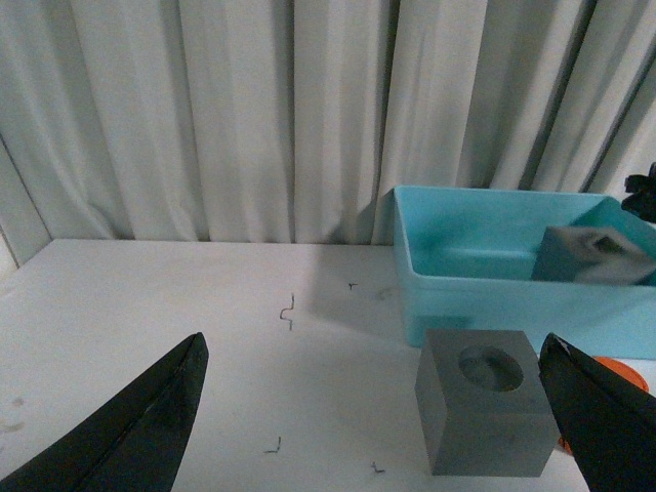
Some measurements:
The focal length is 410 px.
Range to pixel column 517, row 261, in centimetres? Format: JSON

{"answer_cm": 61.9}

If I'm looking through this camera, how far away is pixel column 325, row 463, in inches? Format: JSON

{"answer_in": 13.6}

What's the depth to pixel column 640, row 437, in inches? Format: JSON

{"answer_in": 2.8}

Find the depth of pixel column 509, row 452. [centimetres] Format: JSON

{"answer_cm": 31.8}

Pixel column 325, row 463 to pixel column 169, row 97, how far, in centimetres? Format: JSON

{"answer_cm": 46.6}

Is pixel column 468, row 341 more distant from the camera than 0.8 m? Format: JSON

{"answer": false}

